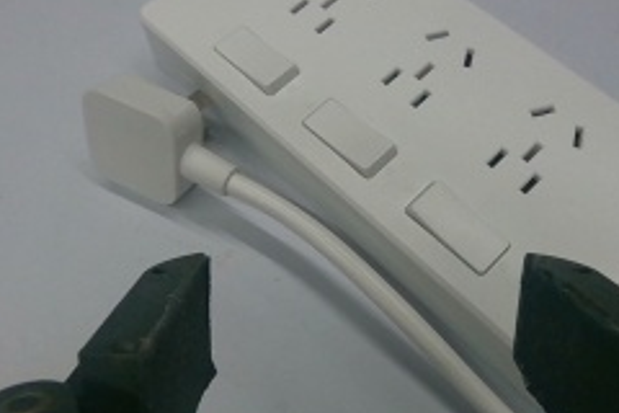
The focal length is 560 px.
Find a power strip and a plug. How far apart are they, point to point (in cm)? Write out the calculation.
Power strip: at (460, 156), depth ≈ 17.0 cm
Plug: at (145, 125), depth ≈ 17.1 cm
Difference in the image plane ≈ 9.6 cm
Depth difference = 17.1 - 17.0 = 0.1 cm
Distance = √(difference in the image plane² + depth difference²) = √(9.6² + 0.1²) = 9.6 cm
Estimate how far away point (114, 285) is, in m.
0.187
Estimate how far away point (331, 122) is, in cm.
17.6
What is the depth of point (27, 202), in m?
0.200
